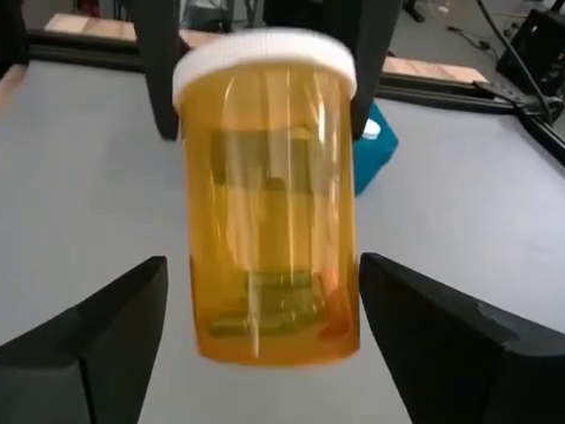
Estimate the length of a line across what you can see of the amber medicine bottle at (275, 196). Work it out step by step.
Actual size ≈ 3.9 cm
Endpoints: (186, 198), (354, 196)
Size in pixels = √((354 − 186)² + (198 − 196)²) = 168 px
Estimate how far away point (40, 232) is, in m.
0.303
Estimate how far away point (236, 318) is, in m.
0.085
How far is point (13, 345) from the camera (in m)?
0.062
